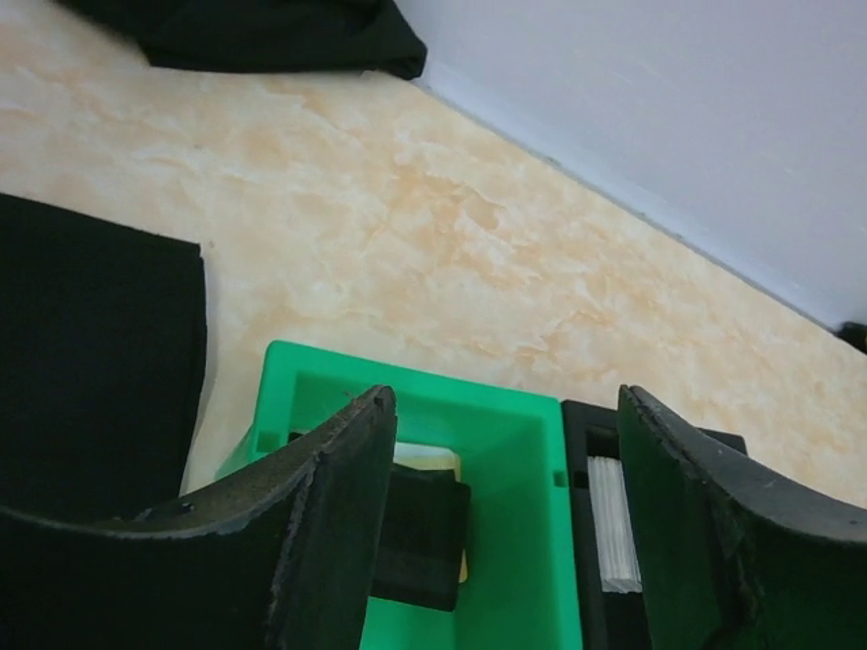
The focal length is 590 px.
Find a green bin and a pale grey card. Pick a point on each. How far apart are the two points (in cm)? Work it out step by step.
Green bin: pixel (524, 515), depth: about 23.3 cm
Pale grey card: pixel (612, 522), depth: about 25.4 cm
Offset across the image: about 4.0 cm
Depth offset = 25.4 - 23.3 = 2.1 cm
Distance = sqrt(offset across the image^2 + depth offset^2) = sqrt(4.0^2 + 2.1^2) = 4.5 cm
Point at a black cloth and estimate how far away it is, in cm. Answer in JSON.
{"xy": [57, 352], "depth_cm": 21.6}
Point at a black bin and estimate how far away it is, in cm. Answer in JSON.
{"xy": [575, 474], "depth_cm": 23.7}
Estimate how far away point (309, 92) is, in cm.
35.6
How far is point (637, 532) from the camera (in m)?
0.12
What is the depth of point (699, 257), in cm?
51.5
